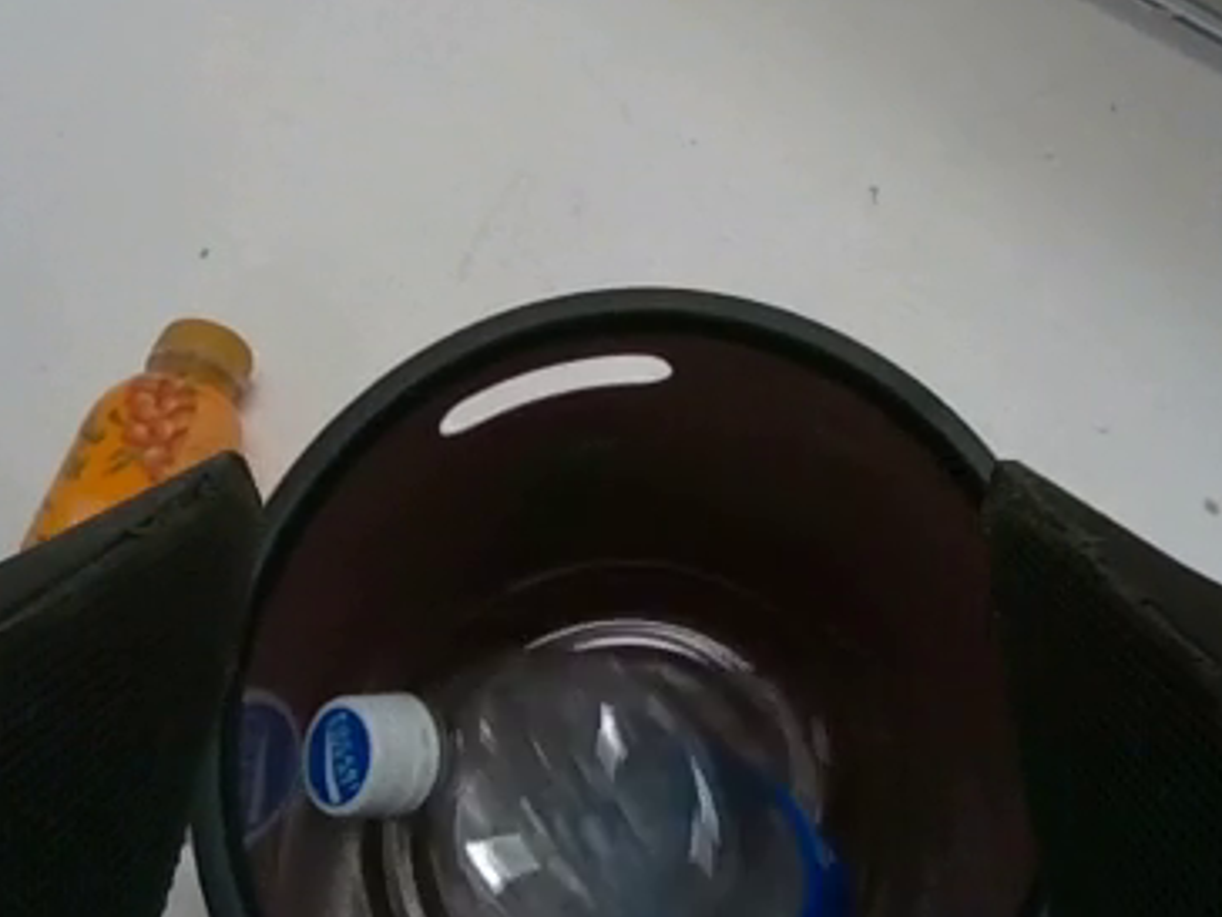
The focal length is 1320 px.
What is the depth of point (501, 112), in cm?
63.3
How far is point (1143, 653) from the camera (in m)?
0.098
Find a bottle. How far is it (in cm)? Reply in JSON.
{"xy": [172, 418], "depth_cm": 49.5}
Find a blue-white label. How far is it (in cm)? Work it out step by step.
Pixel: (337, 760)
Edges: (337, 707), (337, 807)
Apparent size = 807 - 707 = 100 px
Actual size: about 2.3 cm
Depth = focal length * actual size / apparent size = 1320 * 2.3 / 100 = 30.4 cm
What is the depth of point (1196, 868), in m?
0.088
